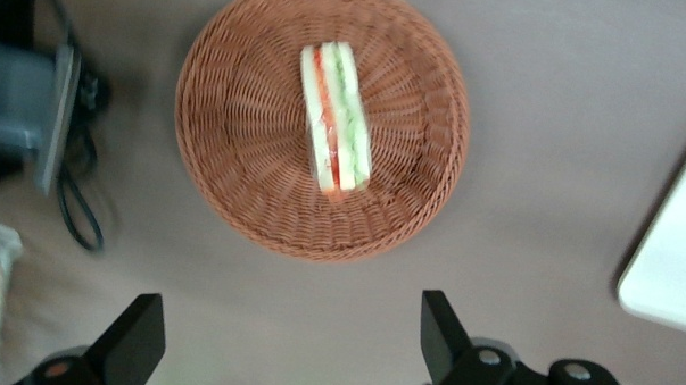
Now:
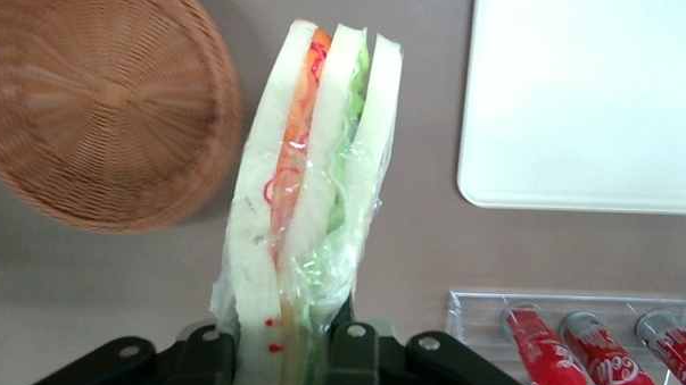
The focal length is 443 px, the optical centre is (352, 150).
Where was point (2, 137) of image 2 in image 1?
[206, 135]
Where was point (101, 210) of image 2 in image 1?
[278, 227]
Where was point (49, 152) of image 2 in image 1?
[237, 155]
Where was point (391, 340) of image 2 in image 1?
on the gripper
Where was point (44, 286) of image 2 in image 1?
[181, 270]
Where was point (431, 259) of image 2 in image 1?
[560, 343]
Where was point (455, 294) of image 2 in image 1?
hidden
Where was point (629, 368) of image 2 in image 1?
out of view
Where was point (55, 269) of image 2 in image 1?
[197, 258]
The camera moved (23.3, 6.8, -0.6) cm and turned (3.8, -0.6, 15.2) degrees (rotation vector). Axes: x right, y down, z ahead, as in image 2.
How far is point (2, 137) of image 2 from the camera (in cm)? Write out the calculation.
Match in image 1: (206, 135)
Lens distortion: small
Corrected for the turn = (206, 135) rotated by (-3.8, 0.6, -15.2) degrees = (216, 202)
Parallax in x = 216 - 2 = 214 px
Pixels from centre = 216 - 352 = -136 px
Depth = (focal length * move right - pixels from centre * move ahead) / parallax = (443 * 23.3 - (-136) * (-0.6)) / 214 = (10321.9 - 81.6) / 214 = 10240.3 / 214 = 47.9 cm
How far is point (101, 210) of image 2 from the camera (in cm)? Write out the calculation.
Match in image 1: (278, 227)
Lens distortion: small
Corrected for the turn = (278, 227) rotated by (-3.8, 0.6, -15.2) degrees = (309, 274)
Parallax in x = 309 - 101 = 208 px
Pixels from centre = 309 - 352 = -43 px
Depth = (focal length * move right - pixels from centre * move ahead) / parallax = (443 * 23.3 - (-43) * (-0.6)) / 208 = (10321.9 - 25.8) / 208 = 10296.1 / 208 = 49.5 cm
